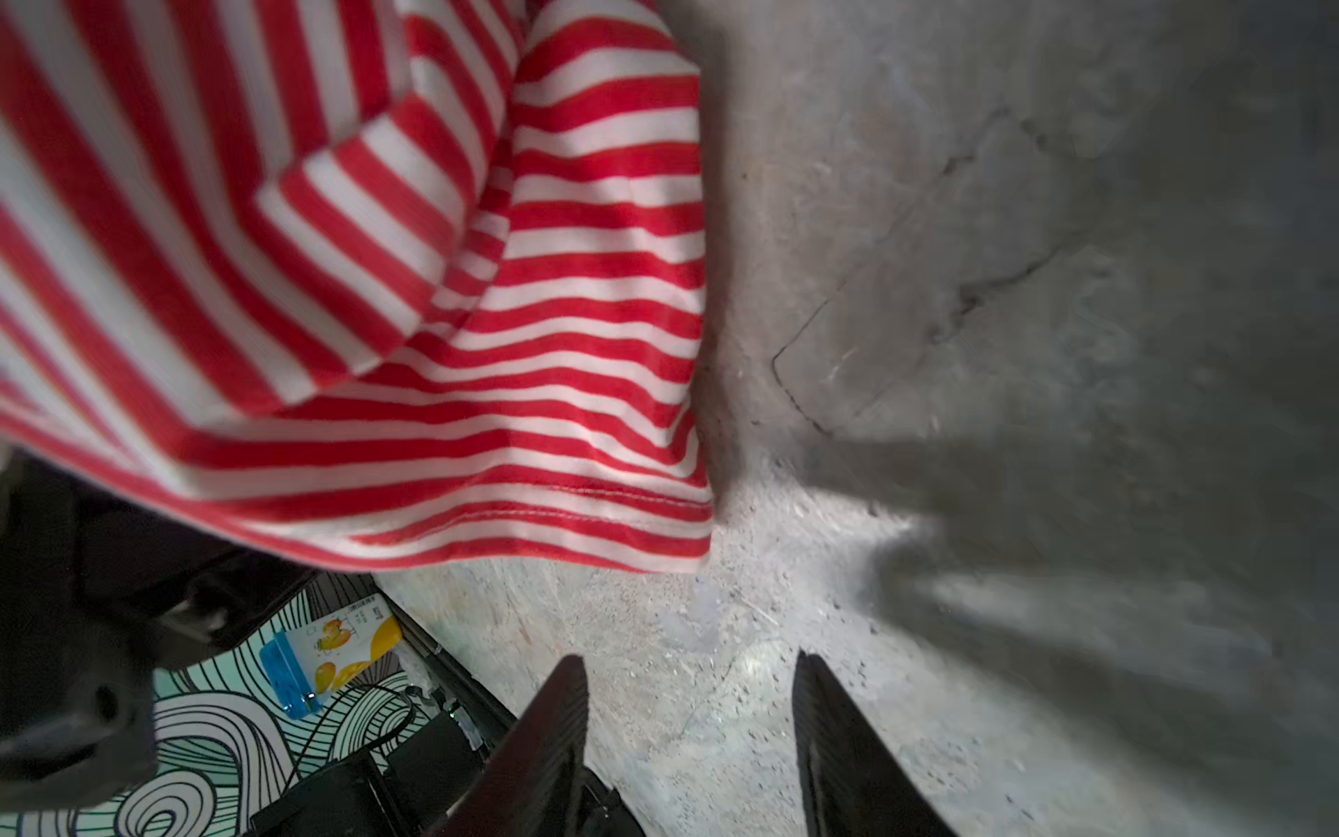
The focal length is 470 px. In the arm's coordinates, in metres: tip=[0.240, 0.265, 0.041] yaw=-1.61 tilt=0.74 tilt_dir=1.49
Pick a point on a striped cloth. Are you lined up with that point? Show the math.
Striped cloth: at (351, 219)
Going straight down, the gripper lands at: (774, 581)
Offset right in the picture: about -0.043 m
Offset up in the picture: about 0.080 m
Picture right, in the arm's axes = (cos(yaw), sin(yaw)) = (cos(-1.61), sin(-1.61)) = (-0.039, -0.999)
Picture up, in the arm's axes = (-sin(yaw), cos(yaw)) = (0.999, -0.039)
Move = offset right * picture right + offset up * picture up = -0.043 * (-0.039, -0.999) + 0.080 * (0.999, -0.039) = (0.082, 0.040) m
Goal = tip + move = (0.240, 0.265) + (0.082, 0.040) = (0.322, 0.305) m
Length of the move = sqrt(0.082^2 + 0.040^2) = 0.091 m
Lined up (within 0.02 m)? 0.091 >= 0.02, so no
